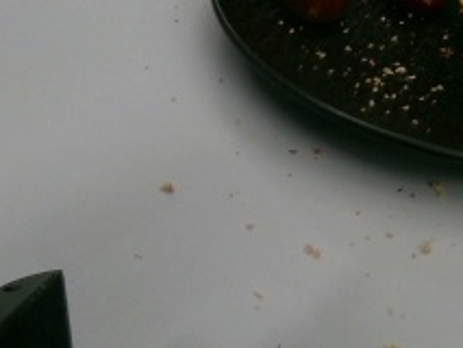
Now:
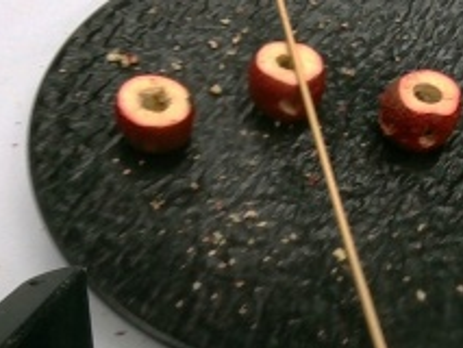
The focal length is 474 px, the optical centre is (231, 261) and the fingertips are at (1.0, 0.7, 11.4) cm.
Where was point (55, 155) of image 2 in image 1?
[233, 8]
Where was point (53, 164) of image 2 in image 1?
[232, 14]
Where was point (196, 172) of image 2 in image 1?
[349, 39]
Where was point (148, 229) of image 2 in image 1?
[318, 68]
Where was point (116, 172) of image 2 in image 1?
[283, 29]
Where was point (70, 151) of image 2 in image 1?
[243, 10]
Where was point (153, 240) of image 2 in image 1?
[325, 74]
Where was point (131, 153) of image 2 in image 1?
[293, 19]
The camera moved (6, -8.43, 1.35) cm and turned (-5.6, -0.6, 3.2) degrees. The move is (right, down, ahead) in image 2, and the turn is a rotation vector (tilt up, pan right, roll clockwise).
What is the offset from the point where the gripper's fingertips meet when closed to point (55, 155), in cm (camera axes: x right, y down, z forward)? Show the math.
Match in image 1: (233, 8)
Lens distortion: small
Corrected for the turn = (233, 8) rotated by (5.6, 0.6, -3.2) degrees = (222, -55)
Disparity in y = -55 − 155 = -210 px
Pixels from centre = -55 − 261 = -316 px
Depth = (focal length × move down − pixels from centre × move ahead) ÷ disparity = (474 × (-8.43) − (-316) × 1.35) ÷ (-210) = (-3995.82 − (-426.6)) ÷ (-210) = -3569.22 ÷ (-210) = 17.0 cm
Right of the camera = (x − centre x) × depth ÷ focal length = (55 − 231) × 17.0 ÷ 474 = -6.3 cm
Down from the camera = (y − centre y) × depth ÷ focal length = (155 − 261) × 17.0 ÷ 474 = -3.8 cm
From the fingertips = (right, down, depth) − fingertips = (-6.3, -3.8, 17.0) − (1.0, 0.7, 11.4) = (-7.3, -4.5, 5.6) cm
Between the fingers? no
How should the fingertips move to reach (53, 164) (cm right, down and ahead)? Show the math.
Match in image 1: (232, 14)
Lens distortion: small
Corrected for the turn = (232, 14) rotated by (5.6, 0.6, -3.2) degrees = (221, -48)
Disparity in y = -48 − 164 = -212 px
Pixels from centre = -48 − 261 = -309 px
Depth = (focal length × move down − pixels from centre × move ahead) ÷ disparity = (474 × (-8.43) − (-309) × 1.35) ÷ (-212) = (-3995.82 − (-417.15)) ÷ (-212) = -3578.67 ÷ (-212) = 16.9 cm
Right of the camera = (x − centre x) × depth ÷ focal length = (53 − 231) × 16.9 ÷ 474 = -6.3 cm
Down from the camera = (y − centre y) × depth ÷ focal length = (164 − 261) × 16.9 ÷ 474 = -3.5 cm
From the fingertips = (right, down, depth) − fingertips = (-6.3, -3.5, 16.9) − (1.0, 0.7, 11.4) = (-7.3, -4.2, 5.5) cm
Between the fingers? no
